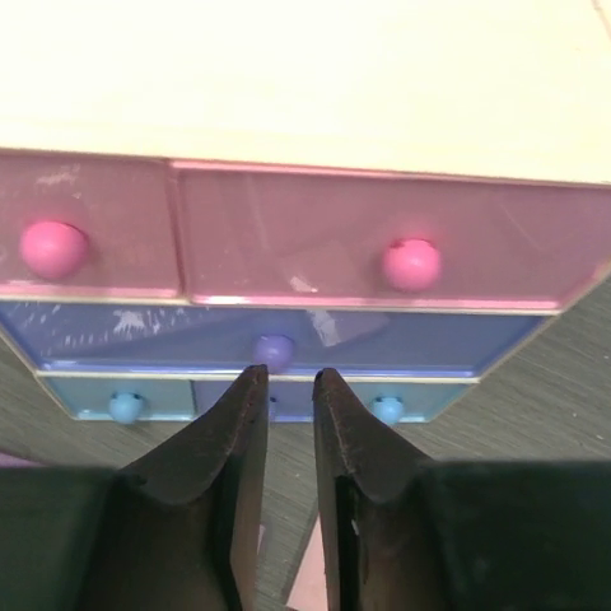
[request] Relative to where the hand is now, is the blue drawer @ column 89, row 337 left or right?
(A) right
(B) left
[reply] B
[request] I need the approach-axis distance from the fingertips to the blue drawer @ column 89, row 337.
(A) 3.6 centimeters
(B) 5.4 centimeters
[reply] B
